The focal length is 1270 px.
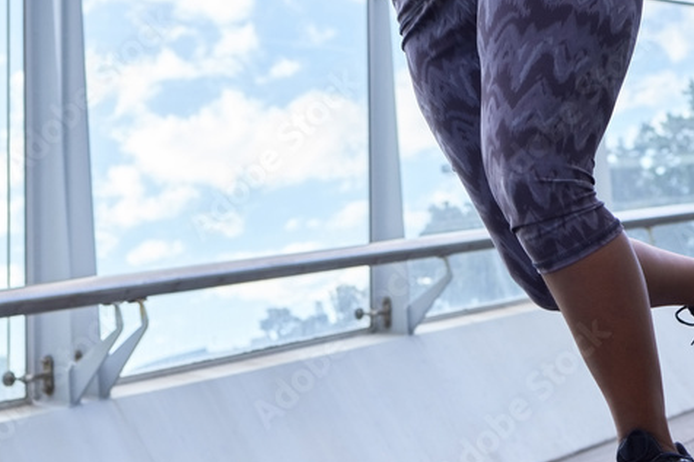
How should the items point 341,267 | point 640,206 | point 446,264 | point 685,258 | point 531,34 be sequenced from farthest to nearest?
point 640,206 > point 446,264 > point 341,267 > point 685,258 > point 531,34

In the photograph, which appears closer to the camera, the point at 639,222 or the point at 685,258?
the point at 685,258

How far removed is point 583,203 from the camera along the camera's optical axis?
1.95 metres

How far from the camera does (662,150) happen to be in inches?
282

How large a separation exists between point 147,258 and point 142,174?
0.91ft

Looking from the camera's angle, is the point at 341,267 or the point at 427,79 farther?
the point at 341,267

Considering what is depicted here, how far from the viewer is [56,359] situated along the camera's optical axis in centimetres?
381

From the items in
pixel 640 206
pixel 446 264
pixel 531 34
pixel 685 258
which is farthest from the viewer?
pixel 640 206

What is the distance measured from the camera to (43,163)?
3.99 metres

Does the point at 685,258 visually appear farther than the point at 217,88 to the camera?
No

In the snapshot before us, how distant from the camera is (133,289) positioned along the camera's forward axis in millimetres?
3312

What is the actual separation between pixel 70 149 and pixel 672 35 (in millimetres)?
4424

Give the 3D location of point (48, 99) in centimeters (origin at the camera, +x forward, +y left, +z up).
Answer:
(402, 93, 41)

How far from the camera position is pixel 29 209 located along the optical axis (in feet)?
13.1

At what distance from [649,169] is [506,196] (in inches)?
207

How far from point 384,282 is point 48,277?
143 cm

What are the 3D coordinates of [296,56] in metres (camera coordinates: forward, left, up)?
(4.90, 0.19, 0.68)

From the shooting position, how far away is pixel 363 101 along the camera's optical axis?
520 centimetres

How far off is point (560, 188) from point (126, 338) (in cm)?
212

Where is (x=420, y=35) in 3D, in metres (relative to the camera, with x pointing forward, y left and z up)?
(2.23, -0.13, 0.35)

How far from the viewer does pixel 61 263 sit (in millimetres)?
4000

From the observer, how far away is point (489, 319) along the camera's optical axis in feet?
16.3

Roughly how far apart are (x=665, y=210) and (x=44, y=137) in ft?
8.13
